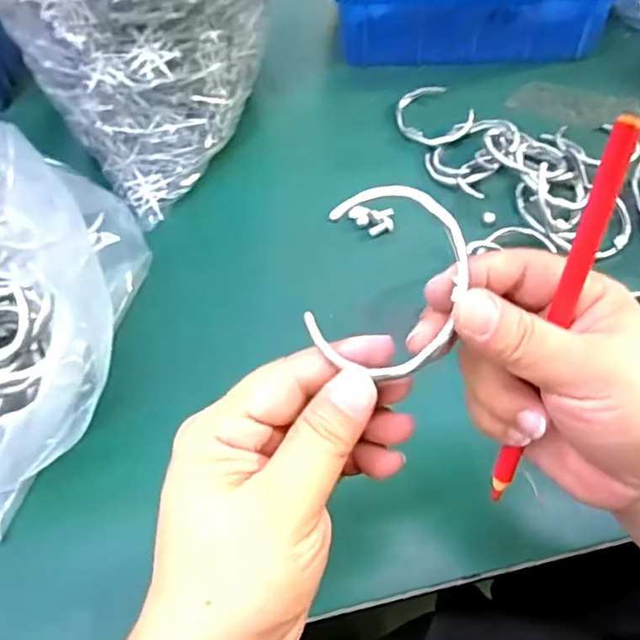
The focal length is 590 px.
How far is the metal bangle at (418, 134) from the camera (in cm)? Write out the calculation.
Edges: (394, 115), (474, 116)
Physical size ≈ 6.6 cm
Size in the image = √((474 - 394)² + (116 - 115)²) = 80 px
Depth = focal length · physical size / size in the image = 590 · 6.6 / 80 = 48.7 cm
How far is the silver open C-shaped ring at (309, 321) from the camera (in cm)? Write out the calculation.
Edges: (385, 186), (385, 381)
Physical size ≈ 6.9 cm
Size in the image = 381 - 186 = 195 px
Depth = focal length · physical size / size in the image = 590 · 6.9 / 195 = 20.9 cm
